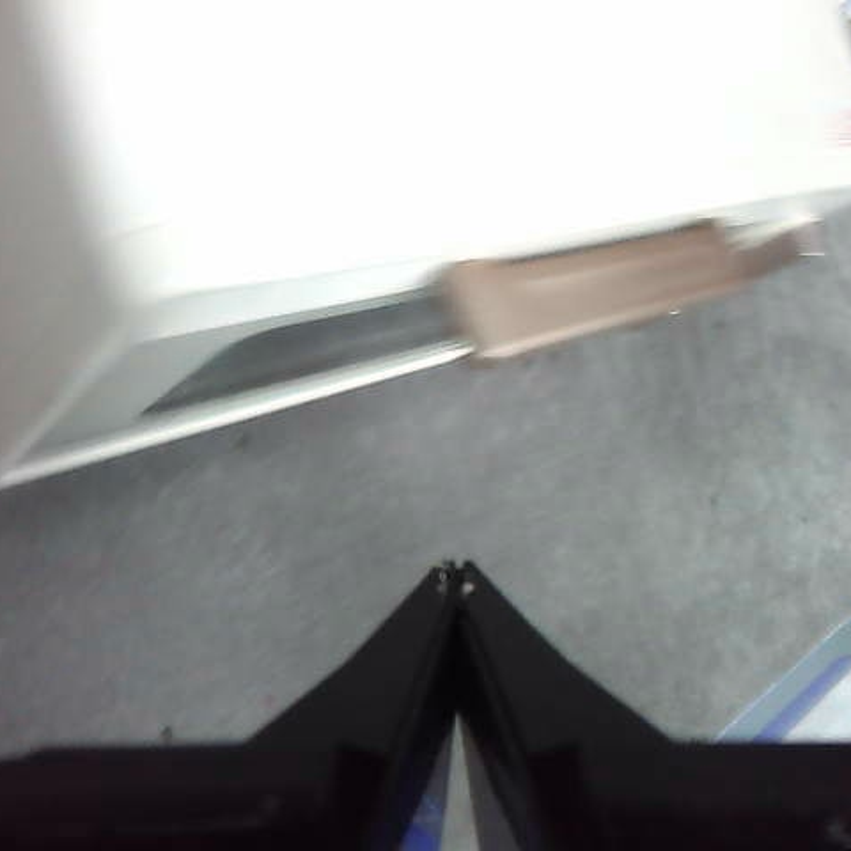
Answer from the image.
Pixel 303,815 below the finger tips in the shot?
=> Yes.
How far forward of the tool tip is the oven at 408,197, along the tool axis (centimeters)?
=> Around 8.2 cm to go.
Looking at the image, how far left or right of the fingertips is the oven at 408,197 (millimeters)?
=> For the oven at 408,197: 11 mm to the left.
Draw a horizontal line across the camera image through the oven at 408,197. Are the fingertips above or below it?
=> In the camera image, the fingertips are below the oven at 408,197.
